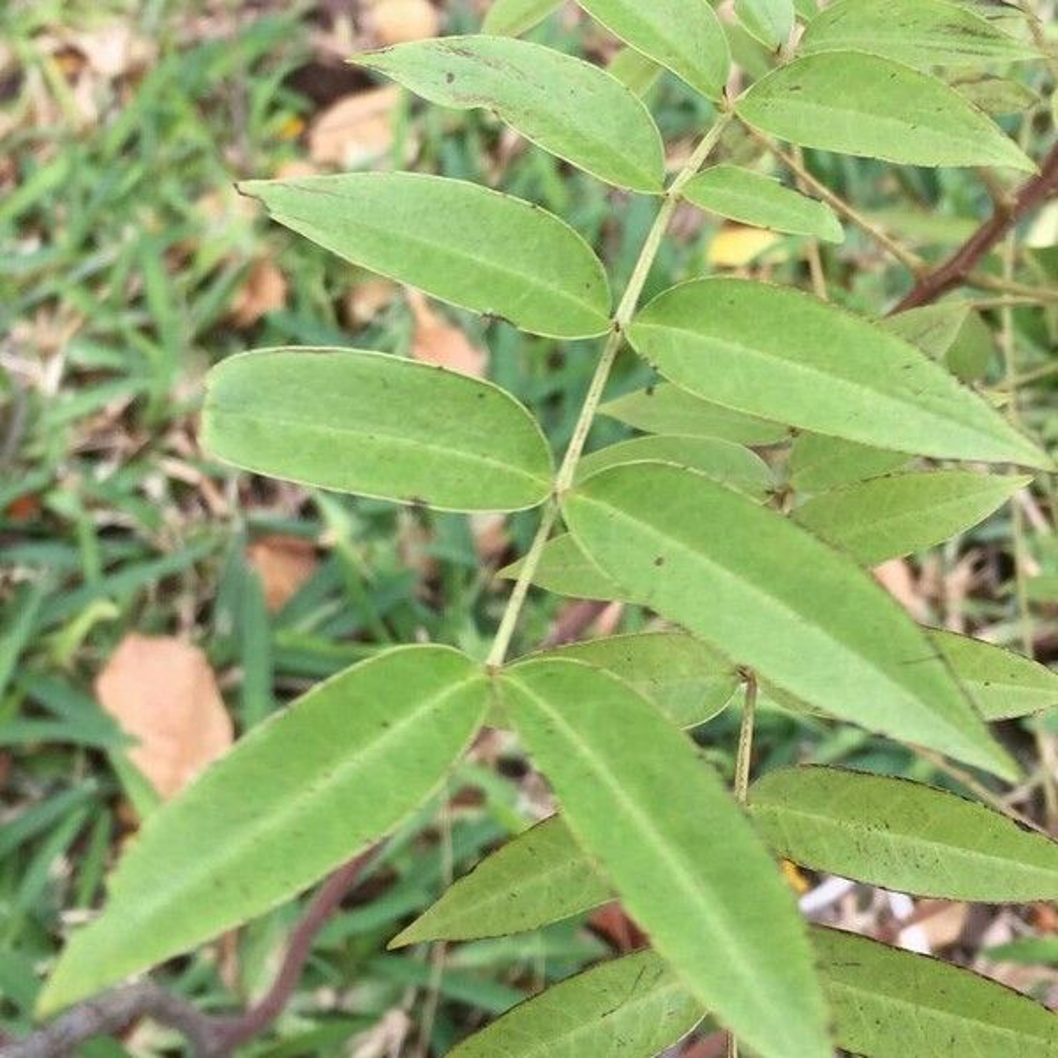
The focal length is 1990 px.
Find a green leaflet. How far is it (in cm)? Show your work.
Location: (279, 813)
Edges: (39, 1000), (473, 665)
Span in pixels = sqrt((473 - 39)^2 + (1000 - 665)^2) = 548 px
Actual span ≈ 5.6 cm
Depth = focal length * actual span / span in pixels = 1990 * 5.6 / 548 = 20.3 cm
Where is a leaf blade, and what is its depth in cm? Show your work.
Location: (774, 602)
Edges: (584, 482), (1011, 764)
Span in pixels = sqrt((1011 - 584)^2 + (764 - 482)^2) = 512 px
Actual span ≈ 5.6 cm
Depth = focal length * actual span / span in pixels = 1990 * 5.6 / 512 = 21.8 cm
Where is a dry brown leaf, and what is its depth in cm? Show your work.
Location: (166, 707)
Edges: (133, 633), (194, 774)
Span in pixels = sqrt((194 - 133)^2 + (774 - 633)^2) = 154 px
Actual span ≈ 3.9 cm
Depth = focal length * actual span / span in pixels = 1990 * 3.9 / 154 = 50.4 cm
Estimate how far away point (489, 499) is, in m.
0.245
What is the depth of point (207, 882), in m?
0.196
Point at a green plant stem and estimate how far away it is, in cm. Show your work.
Location: (598, 388)
Edges: (487, 663), (725, 113)
Span in pixels = sqrt((725 - 487)^2 + (663 - 113)^2) = 599 px
Actual span ≈ 7.7 cm
Depth = focal length * actual span / span in pixels = 1990 * 7.7 / 599 = 25.6 cm
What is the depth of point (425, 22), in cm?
66.4
